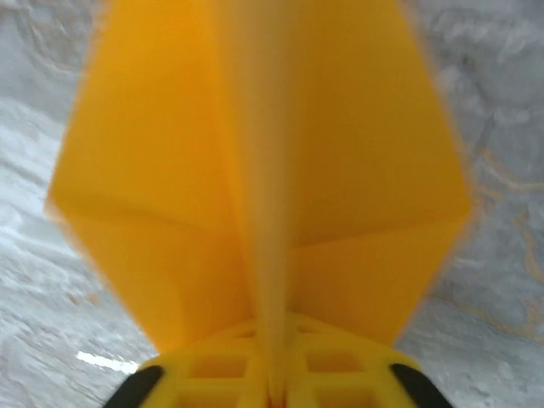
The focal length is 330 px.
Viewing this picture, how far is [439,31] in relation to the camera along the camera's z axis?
7.2 cm

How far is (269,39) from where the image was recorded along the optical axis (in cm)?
7.8

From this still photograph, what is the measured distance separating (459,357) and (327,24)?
92 mm

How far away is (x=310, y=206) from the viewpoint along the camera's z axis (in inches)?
3.37

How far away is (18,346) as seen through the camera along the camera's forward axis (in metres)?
0.123

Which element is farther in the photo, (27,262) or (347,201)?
(27,262)

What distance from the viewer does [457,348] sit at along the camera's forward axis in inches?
3.50

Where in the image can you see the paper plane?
[170,170]

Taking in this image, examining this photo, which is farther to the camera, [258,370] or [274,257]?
[274,257]

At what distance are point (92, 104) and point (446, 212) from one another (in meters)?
0.098

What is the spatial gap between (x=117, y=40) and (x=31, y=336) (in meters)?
0.108

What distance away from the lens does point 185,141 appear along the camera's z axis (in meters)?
0.088

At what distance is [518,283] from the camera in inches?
3.22

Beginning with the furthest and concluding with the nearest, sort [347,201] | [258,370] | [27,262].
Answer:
[27,262]
[347,201]
[258,370]

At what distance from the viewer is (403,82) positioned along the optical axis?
0.076m

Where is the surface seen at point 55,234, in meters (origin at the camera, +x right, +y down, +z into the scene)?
(-0.071, 0.010, 0.107)

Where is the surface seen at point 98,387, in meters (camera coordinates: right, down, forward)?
(-0.064, 0.066, 0.119)
